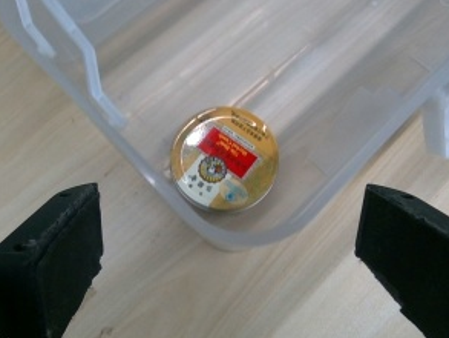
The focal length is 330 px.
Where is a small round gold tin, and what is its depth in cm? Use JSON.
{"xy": [226, 159], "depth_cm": 21.2}
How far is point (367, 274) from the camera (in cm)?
21.6
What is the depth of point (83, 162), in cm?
24.4
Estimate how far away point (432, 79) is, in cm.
15.0
